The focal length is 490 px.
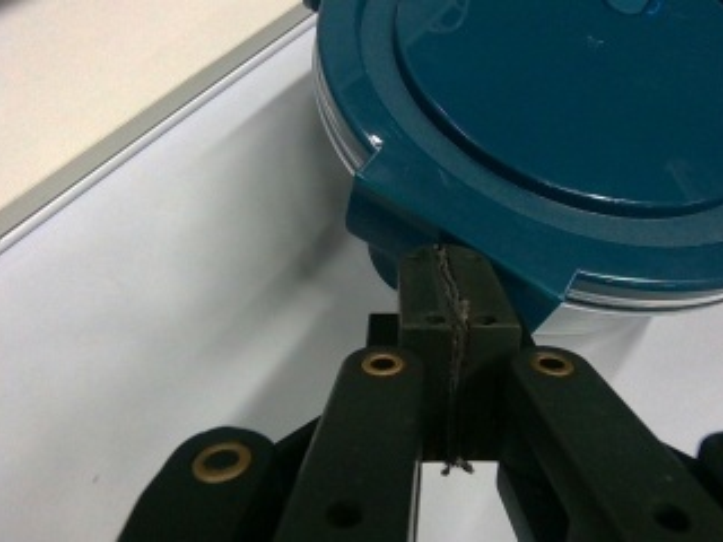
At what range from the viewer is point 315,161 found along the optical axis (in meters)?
0.193

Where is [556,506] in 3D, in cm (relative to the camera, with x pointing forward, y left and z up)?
(6.2, -2.5, -3.1)

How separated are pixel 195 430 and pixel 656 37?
0.573 ft

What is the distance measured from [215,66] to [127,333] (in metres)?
0.110

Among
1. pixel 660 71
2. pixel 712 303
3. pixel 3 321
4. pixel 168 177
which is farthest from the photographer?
pixel 168 177

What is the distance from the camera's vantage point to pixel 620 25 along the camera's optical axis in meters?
0.135

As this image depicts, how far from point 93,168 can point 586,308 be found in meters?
0.167

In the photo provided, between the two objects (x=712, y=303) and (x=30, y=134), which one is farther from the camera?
(x=30, y=134)

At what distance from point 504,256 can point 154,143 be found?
0.152 m

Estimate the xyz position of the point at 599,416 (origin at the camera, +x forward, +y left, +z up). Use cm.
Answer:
(6.0, -3.0, -1.8)

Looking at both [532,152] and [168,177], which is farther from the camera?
[168,177]

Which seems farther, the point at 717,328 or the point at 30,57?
the point at 30,57

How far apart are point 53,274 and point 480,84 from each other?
0.476ft

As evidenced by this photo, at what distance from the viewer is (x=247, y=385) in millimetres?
152

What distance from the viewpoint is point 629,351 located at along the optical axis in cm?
16.3

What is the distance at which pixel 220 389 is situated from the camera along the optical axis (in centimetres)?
15.1

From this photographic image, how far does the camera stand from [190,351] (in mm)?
156

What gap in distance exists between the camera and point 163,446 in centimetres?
14.3

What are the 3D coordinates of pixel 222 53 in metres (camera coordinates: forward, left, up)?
(0.198, 0.055, 0.087)

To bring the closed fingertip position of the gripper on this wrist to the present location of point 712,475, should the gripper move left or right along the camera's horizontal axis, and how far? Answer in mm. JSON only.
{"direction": "right", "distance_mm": 23}

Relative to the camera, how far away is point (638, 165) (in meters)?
0.105

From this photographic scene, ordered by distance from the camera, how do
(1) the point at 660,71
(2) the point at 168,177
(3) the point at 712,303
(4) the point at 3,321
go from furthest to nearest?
(2) the point at 168,177 → (4) the point at 3,321 → (1) the point at 660,71 → (3) the point at 712,303

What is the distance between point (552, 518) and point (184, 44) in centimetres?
20.7

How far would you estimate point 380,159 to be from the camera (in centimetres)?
10.1

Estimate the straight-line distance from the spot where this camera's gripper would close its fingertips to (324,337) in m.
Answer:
0.057

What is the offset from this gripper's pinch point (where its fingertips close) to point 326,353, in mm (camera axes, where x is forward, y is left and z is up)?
(45, 28, -19)

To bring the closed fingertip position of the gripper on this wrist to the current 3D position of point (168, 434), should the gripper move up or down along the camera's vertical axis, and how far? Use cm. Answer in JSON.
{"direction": "down", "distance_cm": 4.0}
